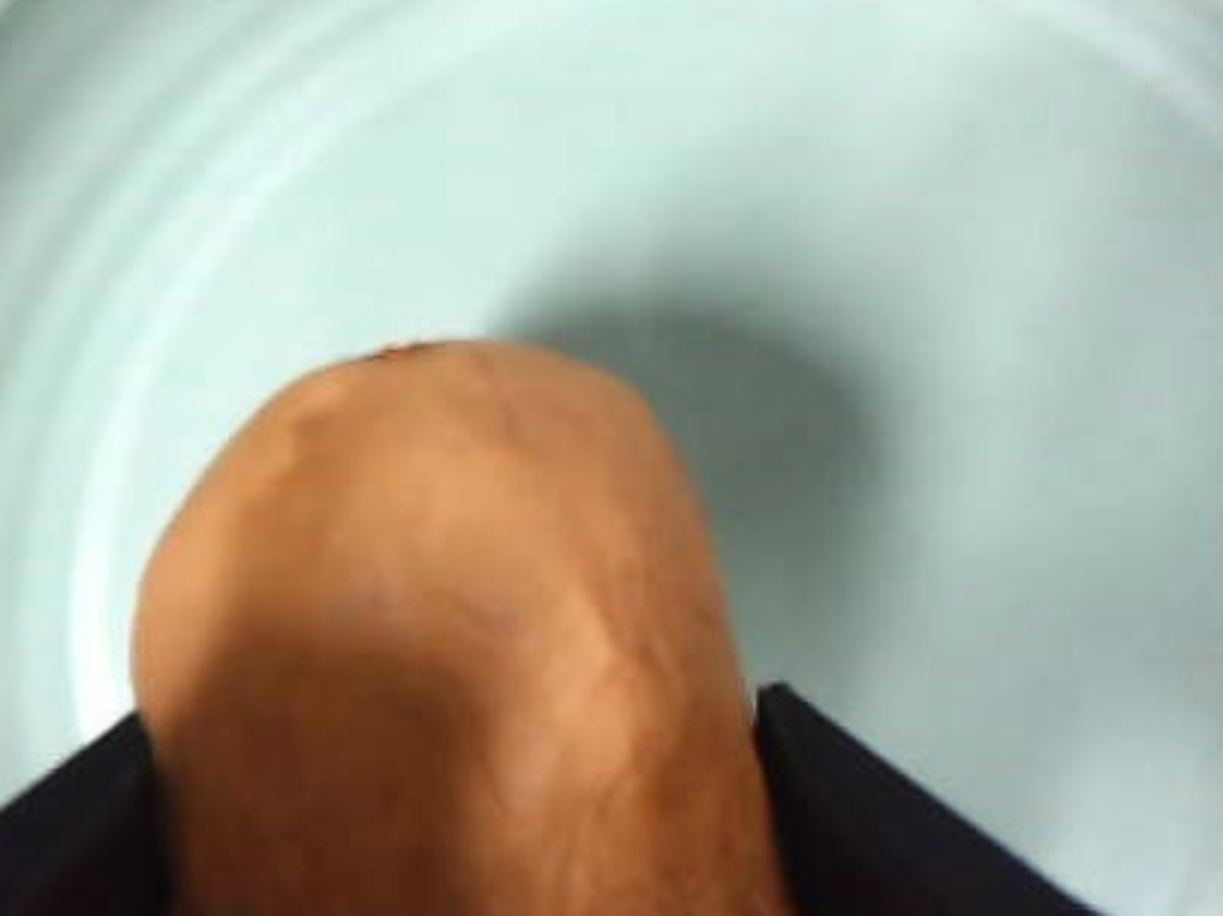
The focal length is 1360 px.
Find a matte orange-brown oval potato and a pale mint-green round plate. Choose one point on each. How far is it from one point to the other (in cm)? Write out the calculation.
Matte orange-brown oval potato: at (483, 902), depth ~ 9.4 cm
Pale mint-green round plate: at (884, 67), depth ~ 14.6 cm
Gap across the image ~ 8.3 cm
Depth gap = 14.6 - 9.4 = 5.2 cm
Straight-line distance = sqrt(gap across the image**2 + depth gap**2) = sqrt(8.3**2 + 5.2**2) = 9.8 cm
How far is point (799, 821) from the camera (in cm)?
10.7
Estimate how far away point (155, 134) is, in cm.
15.6
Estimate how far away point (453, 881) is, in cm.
9.4
